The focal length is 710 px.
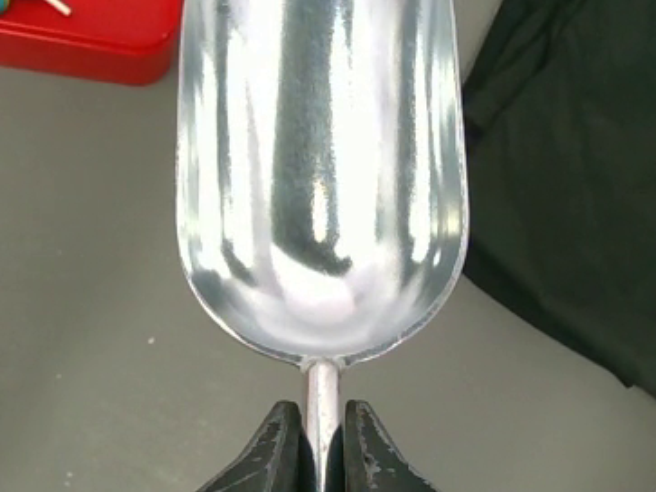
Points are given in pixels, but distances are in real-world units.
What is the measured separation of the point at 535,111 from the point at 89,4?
25.4 cm

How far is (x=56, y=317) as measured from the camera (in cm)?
38.0

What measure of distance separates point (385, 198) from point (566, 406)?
382 mm

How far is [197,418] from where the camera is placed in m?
0.396

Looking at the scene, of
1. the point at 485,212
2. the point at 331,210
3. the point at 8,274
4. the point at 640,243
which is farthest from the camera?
the point at 640,243

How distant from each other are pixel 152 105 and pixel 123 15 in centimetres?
5.0

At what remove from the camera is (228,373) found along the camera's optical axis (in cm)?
40.3

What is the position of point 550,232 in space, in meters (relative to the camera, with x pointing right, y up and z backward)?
(0.132, 0.008, -0.420)

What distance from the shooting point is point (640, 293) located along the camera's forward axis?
43.4 centimetres

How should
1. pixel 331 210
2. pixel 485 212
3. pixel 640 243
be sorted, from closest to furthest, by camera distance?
1. pixel 331 210
2. pixel 485 212
3. pixel 640 243

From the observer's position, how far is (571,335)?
43.5 centimetres

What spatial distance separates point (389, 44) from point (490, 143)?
0.919ft

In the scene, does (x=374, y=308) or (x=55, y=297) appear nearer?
(x=374, y=308)

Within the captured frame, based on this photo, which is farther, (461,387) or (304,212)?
(461,387)

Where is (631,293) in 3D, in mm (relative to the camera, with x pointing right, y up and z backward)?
(188, -30, -433)

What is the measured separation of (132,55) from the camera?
0.356m

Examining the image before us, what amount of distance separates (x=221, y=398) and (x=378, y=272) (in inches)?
11.53

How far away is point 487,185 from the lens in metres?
0.406

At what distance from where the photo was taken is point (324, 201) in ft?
0.422

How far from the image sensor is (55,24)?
0.390 meters

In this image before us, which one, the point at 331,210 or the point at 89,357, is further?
the point at 89,357

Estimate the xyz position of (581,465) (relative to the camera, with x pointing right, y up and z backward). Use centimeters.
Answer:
(17.1, -14.8, -46.2)

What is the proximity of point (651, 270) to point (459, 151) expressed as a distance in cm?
34.9
